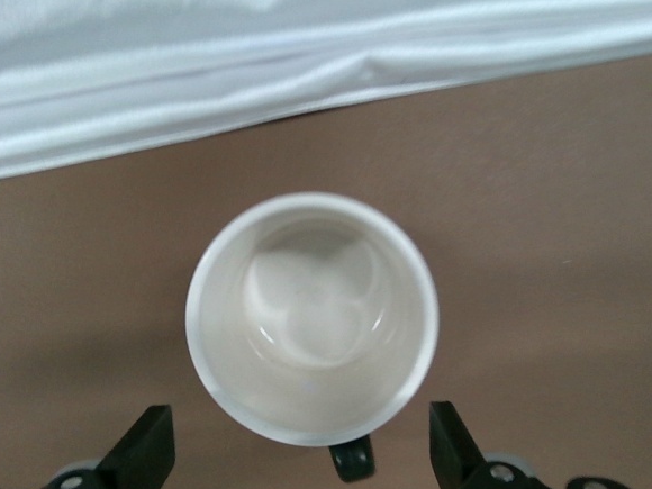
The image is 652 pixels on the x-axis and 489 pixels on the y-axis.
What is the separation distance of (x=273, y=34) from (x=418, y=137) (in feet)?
0.321

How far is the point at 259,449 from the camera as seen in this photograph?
0.808 feet

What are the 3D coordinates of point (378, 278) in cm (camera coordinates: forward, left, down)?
(23.8, -2.9, 1.9)

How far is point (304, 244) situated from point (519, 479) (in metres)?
0.165

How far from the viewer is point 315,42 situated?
0.781 feet

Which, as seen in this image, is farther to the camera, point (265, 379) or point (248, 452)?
point (248, 452)

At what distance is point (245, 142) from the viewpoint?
248 millimetres

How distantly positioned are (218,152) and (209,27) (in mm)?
67

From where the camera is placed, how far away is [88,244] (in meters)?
0.247

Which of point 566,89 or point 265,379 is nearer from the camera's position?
point 265,379

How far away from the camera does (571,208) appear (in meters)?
0.246

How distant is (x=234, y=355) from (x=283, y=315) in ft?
0.118

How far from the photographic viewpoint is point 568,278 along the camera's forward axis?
0.805ft

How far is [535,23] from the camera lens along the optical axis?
23.8cm

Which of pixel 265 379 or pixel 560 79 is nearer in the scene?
pixel 265 379

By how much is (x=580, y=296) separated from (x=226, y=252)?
19.9cm

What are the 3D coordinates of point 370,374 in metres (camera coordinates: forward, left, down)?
(0.231, -0.024, 0.070)

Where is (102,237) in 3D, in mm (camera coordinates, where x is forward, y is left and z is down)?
(247, 127, -4)

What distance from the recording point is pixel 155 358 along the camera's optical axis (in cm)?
24.7

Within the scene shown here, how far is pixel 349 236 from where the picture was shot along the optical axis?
0.792 ft

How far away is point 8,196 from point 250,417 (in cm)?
18.7
